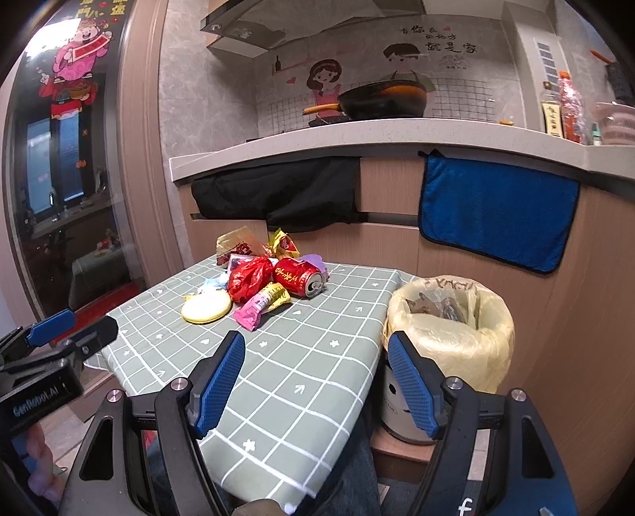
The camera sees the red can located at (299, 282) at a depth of 0.46 m.
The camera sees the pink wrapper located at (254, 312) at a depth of 0.40 m.
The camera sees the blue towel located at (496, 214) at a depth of 0.39 m.
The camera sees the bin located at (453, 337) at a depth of 0.29 m.
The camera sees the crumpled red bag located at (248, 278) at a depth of 0.44 m.
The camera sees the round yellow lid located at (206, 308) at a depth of 0.44 m.
